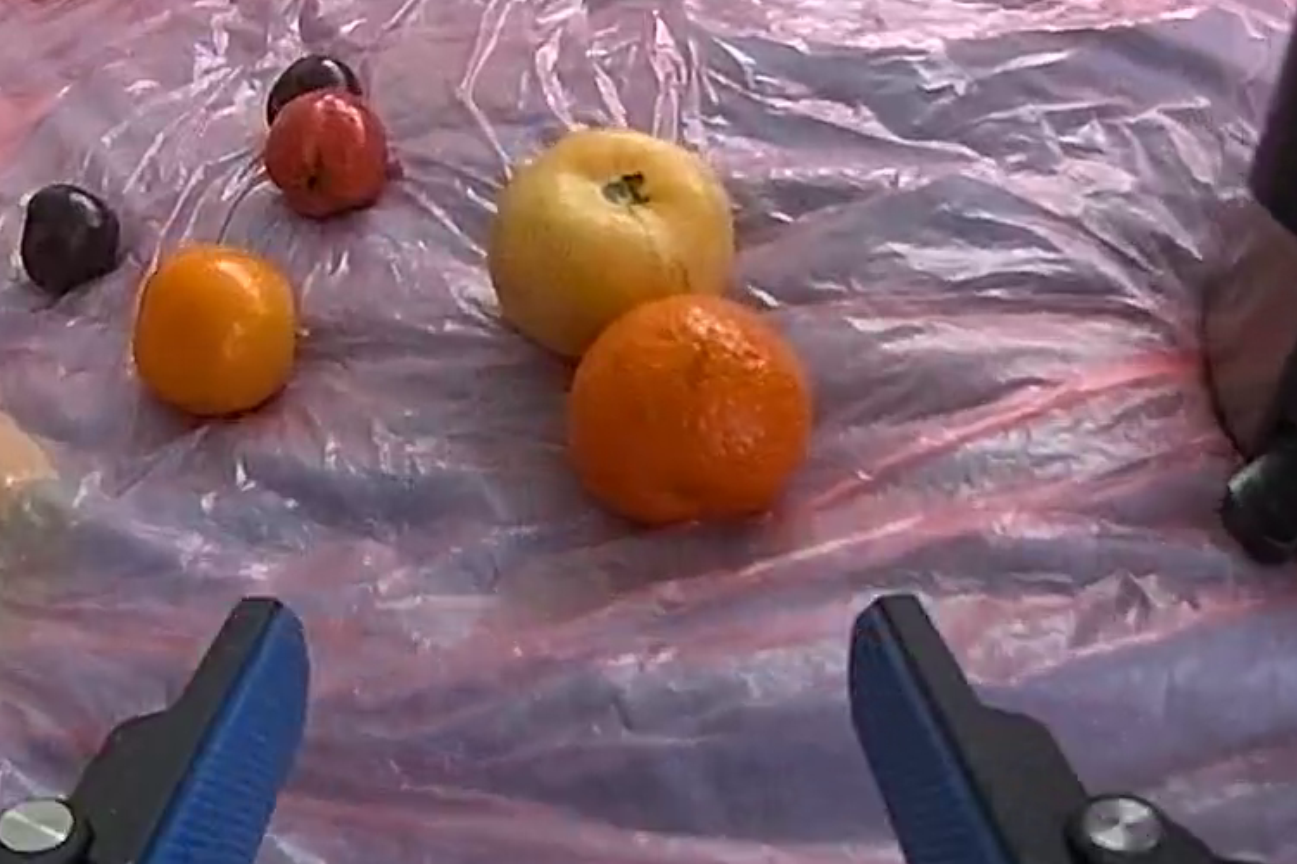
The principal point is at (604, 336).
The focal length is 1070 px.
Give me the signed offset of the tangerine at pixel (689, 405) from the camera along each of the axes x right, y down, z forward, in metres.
0.020, 0.012, 0.184
